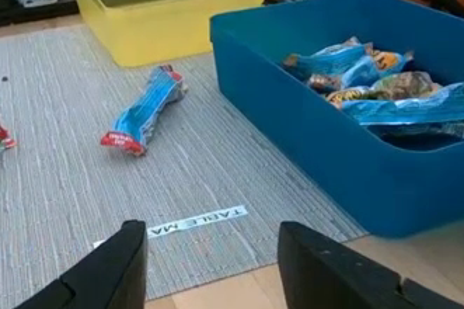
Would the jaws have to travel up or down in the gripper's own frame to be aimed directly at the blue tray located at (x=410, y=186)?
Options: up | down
down
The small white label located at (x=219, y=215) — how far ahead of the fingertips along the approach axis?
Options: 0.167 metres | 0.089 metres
0.167 metres
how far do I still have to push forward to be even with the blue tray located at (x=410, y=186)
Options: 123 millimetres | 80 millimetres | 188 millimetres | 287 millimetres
123 millimetres
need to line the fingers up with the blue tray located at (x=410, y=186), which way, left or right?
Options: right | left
right
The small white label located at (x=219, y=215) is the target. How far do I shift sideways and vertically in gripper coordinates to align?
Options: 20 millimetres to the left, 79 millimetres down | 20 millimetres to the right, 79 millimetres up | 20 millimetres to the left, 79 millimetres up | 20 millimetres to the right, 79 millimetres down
20 millimetres to the right, 79 millimetres down
